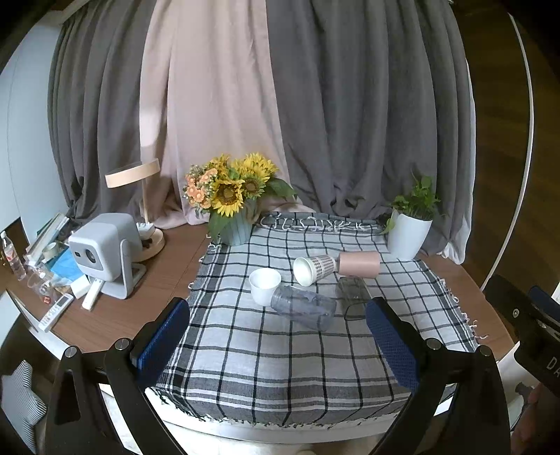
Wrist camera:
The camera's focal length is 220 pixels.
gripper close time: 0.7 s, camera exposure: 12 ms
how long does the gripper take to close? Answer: 0.7 s
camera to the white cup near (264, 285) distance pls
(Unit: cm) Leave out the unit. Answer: 46.4
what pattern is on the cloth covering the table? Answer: a checked pattern
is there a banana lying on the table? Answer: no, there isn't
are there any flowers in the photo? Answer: yes, there are
